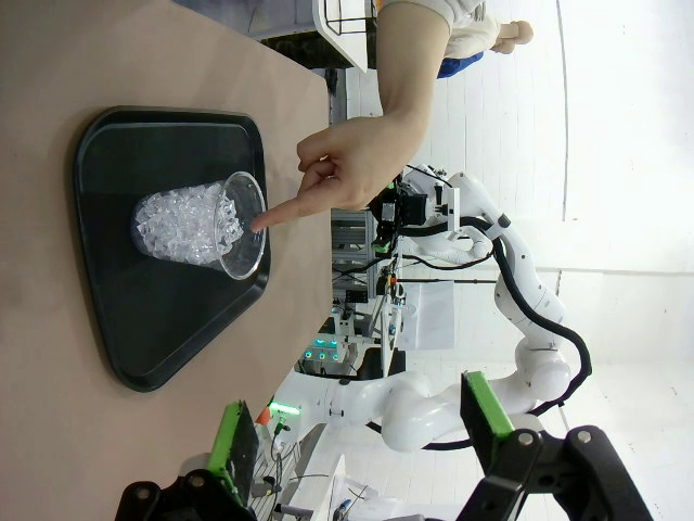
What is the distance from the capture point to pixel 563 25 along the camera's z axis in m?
2.63

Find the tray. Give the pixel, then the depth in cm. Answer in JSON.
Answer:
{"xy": [164, 325], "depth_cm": 38.5}

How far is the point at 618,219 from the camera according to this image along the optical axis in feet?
10.05

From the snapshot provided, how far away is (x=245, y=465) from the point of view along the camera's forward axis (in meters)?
0.13

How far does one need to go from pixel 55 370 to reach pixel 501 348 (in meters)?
4.07

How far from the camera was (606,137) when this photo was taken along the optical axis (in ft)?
9.40

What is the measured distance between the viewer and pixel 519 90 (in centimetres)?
300.7

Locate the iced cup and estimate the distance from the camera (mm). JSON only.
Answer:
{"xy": [201, 226], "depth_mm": 294}

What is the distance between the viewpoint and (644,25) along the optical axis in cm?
233.3

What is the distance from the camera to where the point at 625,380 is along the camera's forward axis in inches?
121.04

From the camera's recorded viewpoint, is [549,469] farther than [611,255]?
No

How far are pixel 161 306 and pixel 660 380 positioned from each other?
165.39 inches

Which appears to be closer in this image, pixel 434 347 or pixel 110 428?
pixel 110 428

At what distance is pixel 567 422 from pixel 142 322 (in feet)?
10.54

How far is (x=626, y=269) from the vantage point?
3.17 m

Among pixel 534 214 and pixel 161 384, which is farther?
pixel 534 214

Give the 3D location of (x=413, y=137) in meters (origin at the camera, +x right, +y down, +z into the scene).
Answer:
(0.053, -0.137, 0.348)

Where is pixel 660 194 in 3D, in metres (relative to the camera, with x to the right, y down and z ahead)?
(2.877, -0.835, 2.843)

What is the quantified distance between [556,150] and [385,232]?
3.19 metres
